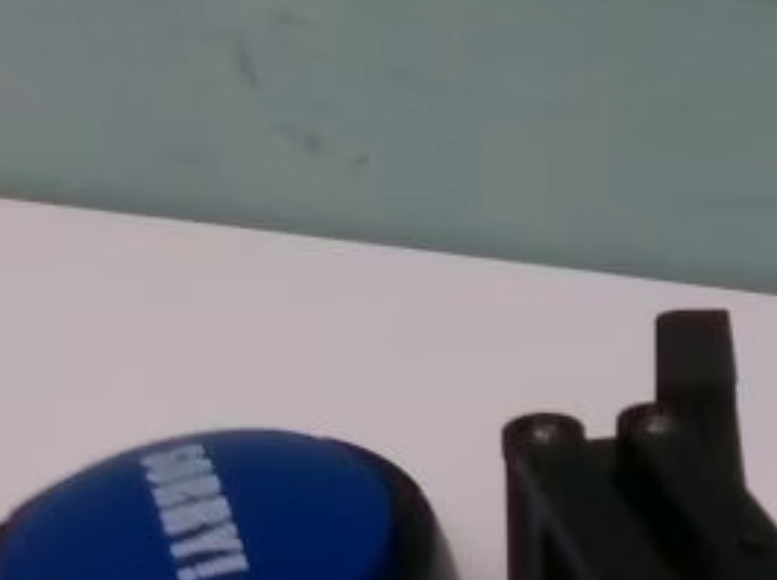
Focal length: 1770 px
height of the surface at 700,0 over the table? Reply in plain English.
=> It's 75 mm up.
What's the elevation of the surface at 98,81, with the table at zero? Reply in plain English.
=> It's 37 mm up.
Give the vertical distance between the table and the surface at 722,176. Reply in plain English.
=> Its height is 29 mm.
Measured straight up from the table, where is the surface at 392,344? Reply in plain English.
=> It's 0 mm up.
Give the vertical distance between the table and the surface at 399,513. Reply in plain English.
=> It's 32 mm up.
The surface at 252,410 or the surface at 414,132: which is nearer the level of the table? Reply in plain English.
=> It's the surface at 252,410.
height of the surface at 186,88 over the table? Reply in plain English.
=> Its height is 38 mm.
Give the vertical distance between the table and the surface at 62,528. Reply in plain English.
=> It's 38 mm up.
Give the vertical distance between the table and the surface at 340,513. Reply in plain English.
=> Its height is 36 mm.
